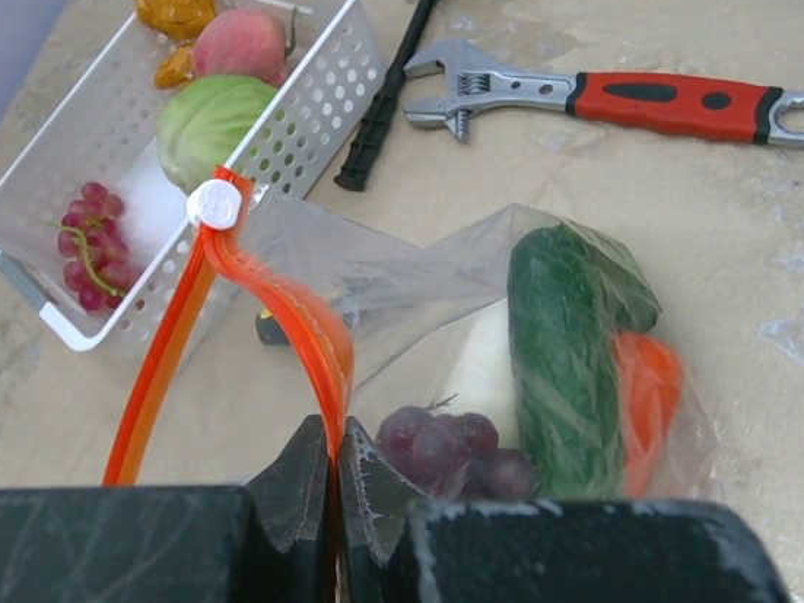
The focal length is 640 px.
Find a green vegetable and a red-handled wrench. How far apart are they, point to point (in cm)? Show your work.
Green vegetable: pixel (209, 116), depth: about 41.0 cm
Red-handled wrench: pixel (673, 104), depth: about 35.4 cm
Gap in the image plane: about 27.2 cm
Depth gap = 41.0 - 35.4 = 5.6 cm
Distance = sqrt(gap in the image plane^2 + depth gap^2) = sqrt(27.2^2 + 5.6^2) = 27.8 cm
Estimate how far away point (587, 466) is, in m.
0.239
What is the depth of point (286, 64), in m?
0.495
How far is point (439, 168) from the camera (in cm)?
42.3
